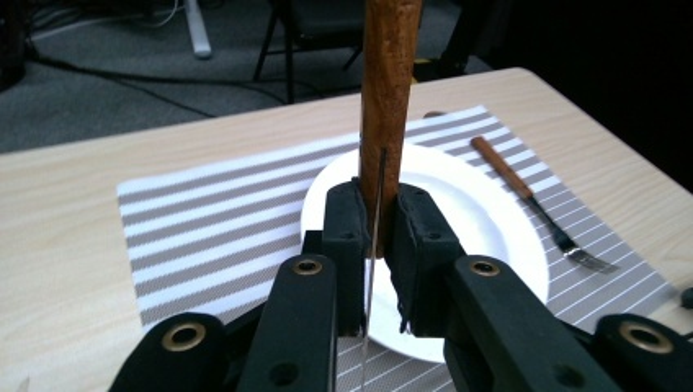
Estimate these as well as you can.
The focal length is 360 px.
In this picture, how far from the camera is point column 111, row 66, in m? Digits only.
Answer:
1.413
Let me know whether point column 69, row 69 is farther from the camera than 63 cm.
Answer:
Yes
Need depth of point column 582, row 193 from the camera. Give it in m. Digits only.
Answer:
0.412
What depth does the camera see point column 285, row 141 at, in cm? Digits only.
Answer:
39.1
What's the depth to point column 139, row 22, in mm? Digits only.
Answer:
1645
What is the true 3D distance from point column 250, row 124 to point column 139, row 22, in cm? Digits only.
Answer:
168.3
